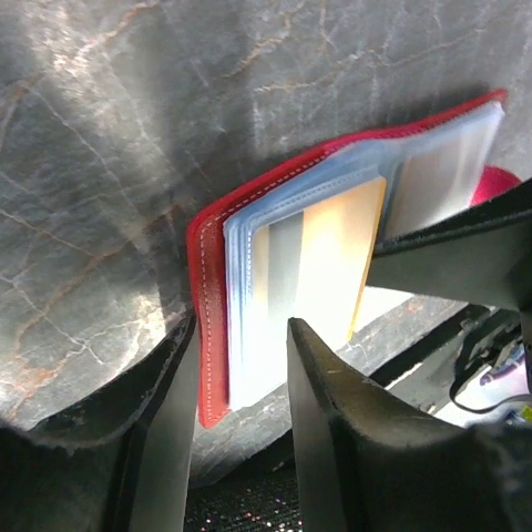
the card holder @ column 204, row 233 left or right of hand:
Left
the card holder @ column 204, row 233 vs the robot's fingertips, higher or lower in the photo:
Higher
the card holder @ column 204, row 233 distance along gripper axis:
1.8 centimeters
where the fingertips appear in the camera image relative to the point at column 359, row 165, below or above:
Below
